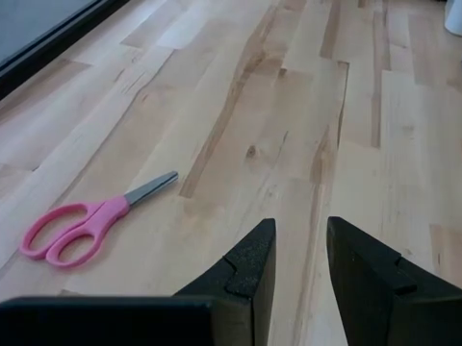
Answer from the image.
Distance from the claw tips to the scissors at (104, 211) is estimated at 20.3cm.
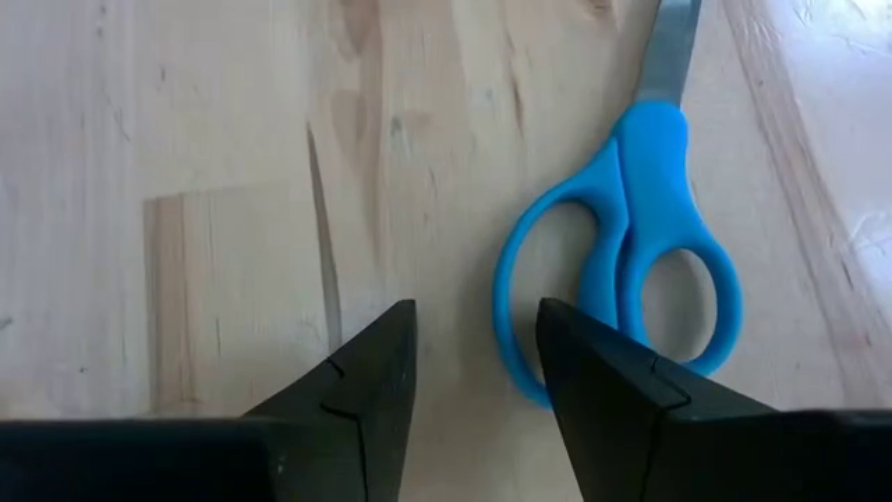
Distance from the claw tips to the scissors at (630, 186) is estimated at 5.2cm.
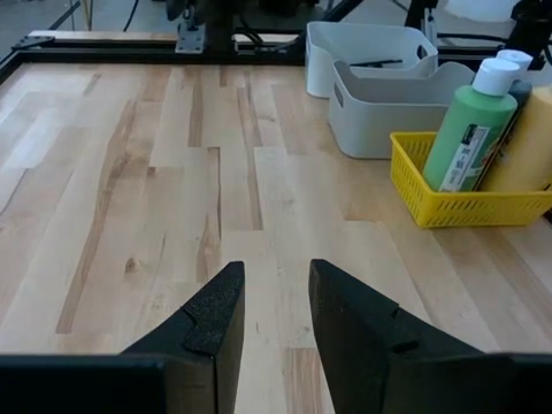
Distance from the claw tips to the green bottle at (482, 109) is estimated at 29.0cm.
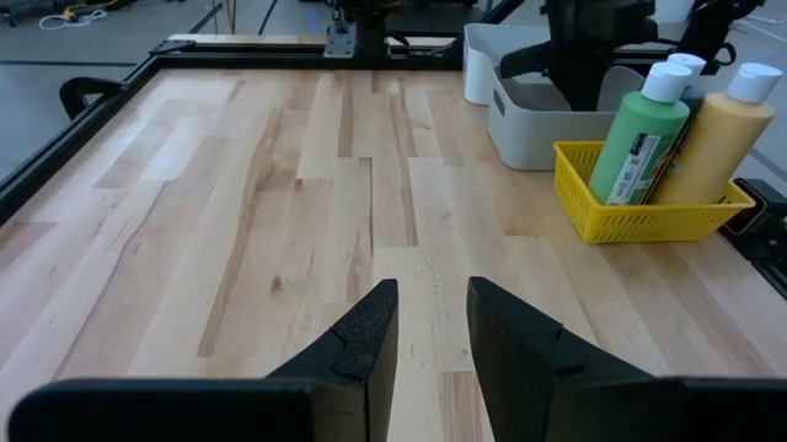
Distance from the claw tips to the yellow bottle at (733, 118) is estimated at 34.2cm.
